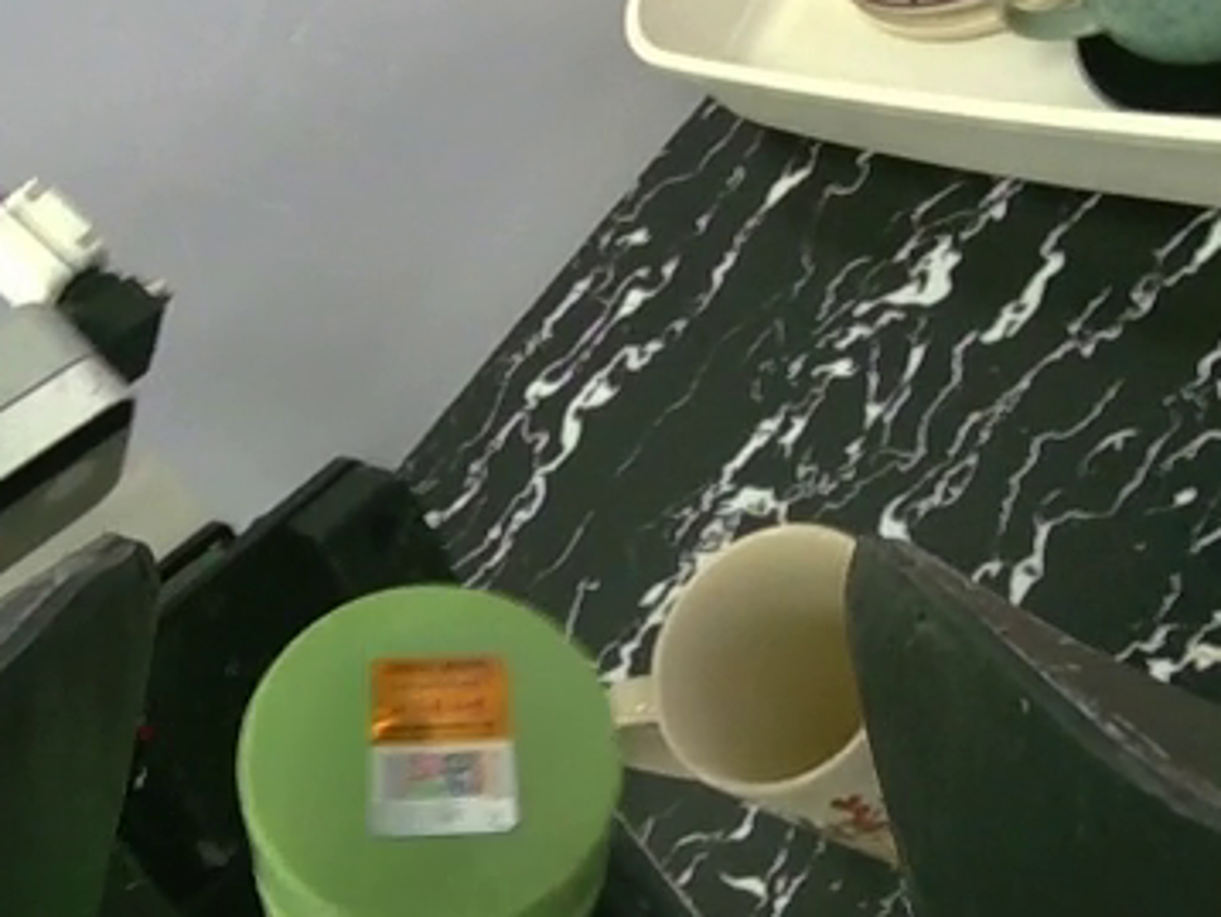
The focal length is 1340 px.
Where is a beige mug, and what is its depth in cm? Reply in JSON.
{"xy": [748, 710], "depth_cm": 47.2}
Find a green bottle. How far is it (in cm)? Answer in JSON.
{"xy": [428, 761], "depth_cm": 17.2}
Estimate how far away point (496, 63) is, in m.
0.816
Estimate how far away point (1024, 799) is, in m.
0.099
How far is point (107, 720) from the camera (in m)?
0.124
